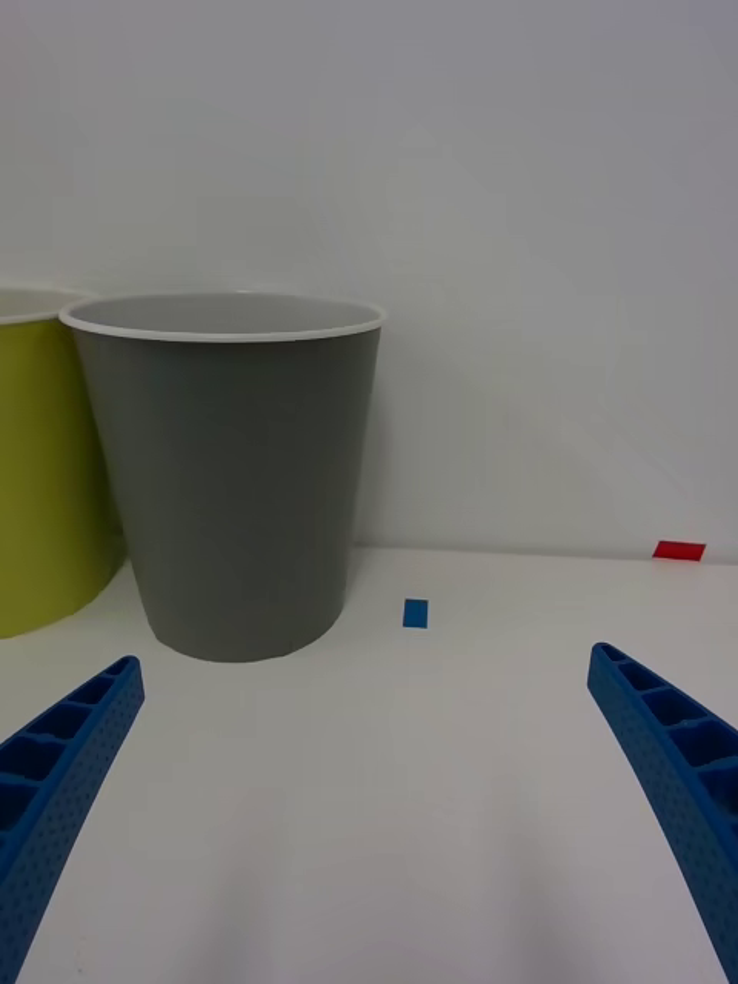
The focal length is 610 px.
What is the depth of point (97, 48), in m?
0.419
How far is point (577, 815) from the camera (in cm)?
31.6
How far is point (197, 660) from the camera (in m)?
0.420
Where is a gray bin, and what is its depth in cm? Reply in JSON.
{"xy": [234, 463], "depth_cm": 34.3}
